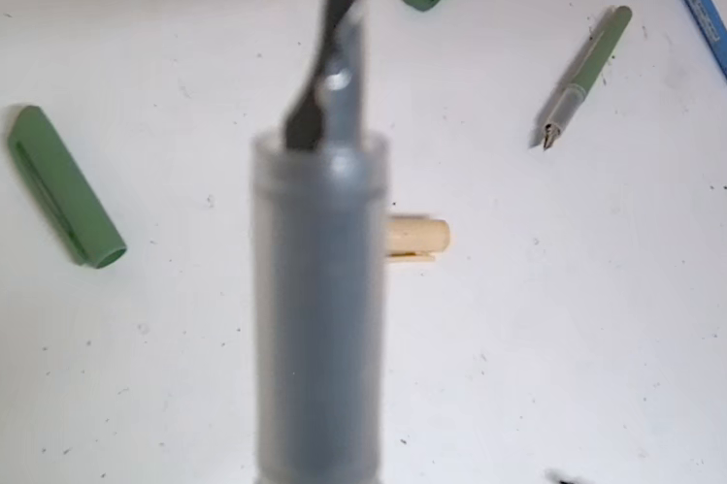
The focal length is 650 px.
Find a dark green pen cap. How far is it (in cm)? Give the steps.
Location: (49, 169)
Opposite edges: (15, 116), (107, 265)
Size in the image = √((107 - 15)² + (265 - 116)²) = 175 px
Actual size ≈ 5.9 cm
Distance from the camera = focal length · actual size / size in the image = 650 · 5.9 / 175 = 21.9 cm
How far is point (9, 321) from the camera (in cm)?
21.4
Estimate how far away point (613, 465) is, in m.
0.285
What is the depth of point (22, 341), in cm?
21.4
